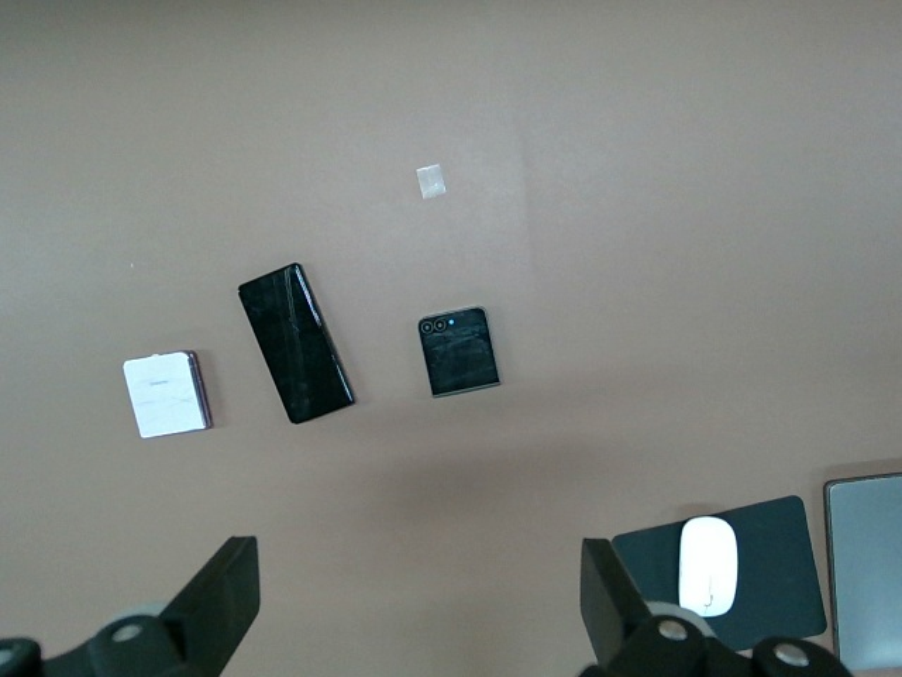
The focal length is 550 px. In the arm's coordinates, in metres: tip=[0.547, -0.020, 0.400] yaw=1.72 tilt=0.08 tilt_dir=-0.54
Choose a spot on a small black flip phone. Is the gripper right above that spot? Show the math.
Small black flip phone: pixel (458, 353)
Going straight down, the gripper lands at: (466, 345)
Offset right in the picture ≈ -0.007 m
Offset up in the picture ≈ -0.008 m
Picture right, in the arm's axes = (cos(yaw), sin(yaw)) = (cos(1.72), sin(1.72)) = (-0.149, 0.989)
Picture up, in the arm's axes = (-sin(yaw), cos(yaw)) = (-0.989, -0.149)
Move = offset right * picture right + offset up * picture up = -0.007 * (-0.149, 0.989) + (-0.008) * (-0.989, -0.149) = (0.009, -0.006) m
New position = tip + move = (0.547, -0.020) + (0.009, -0.006) = (0.556, -0.026) m
Length of the move = sqrt(0.009^2 + (-0.006)^2) = 0.011 m
Lined up (within 0.02 m)? 0.011 < 0.02, so yes
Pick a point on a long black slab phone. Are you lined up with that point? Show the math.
Long black slab phone: pixel (296, 343)
Going straight down, the gripper lands at: (466, 345)
Offset right in the picture ≈ -0.177 m
Offset up in the picture ≈ 0.004 m
Picture right, in the arm's axes = (cos(yaw), sin(yaw)) = (cos(1.72), sin(1.72)) = (-0.149, 0.989)
Picture up, in the arm's axes = (-sin(yaw), cos(yaw)) = (-0.989, -0.149)
Move = offset right * picture right + offset up * picture up = -0.177 * (-0.149, 0.989) + 0.004 * (-0.989, -0.149) = (0.022, -0.176) m
New position = tip + move = (0.547, -0.020) + (0.022, -0.176) = (0.569, -0.196) m
Length of the move = sqrt(0.022^2 + (-0.176)^2) = 0.177 m
Lined up (within 0.02 m)? 0.177 >= 0.02, so no
